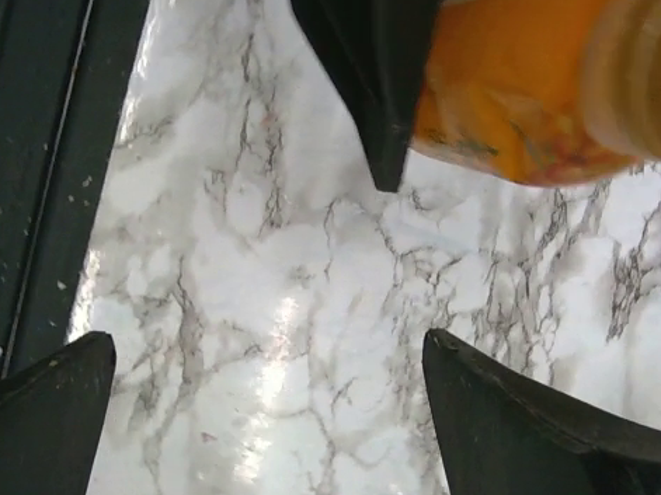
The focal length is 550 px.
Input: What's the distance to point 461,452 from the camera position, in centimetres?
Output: approximately 11.7 cm
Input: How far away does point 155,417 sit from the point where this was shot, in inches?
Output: approximately 14.4 in
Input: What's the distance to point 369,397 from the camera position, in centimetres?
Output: approximately 39.2 cm
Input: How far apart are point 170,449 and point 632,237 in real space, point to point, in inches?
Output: approximately 14.3 in
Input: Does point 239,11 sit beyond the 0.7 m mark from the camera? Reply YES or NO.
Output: NO
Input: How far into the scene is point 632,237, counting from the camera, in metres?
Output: approximately 0.416 m
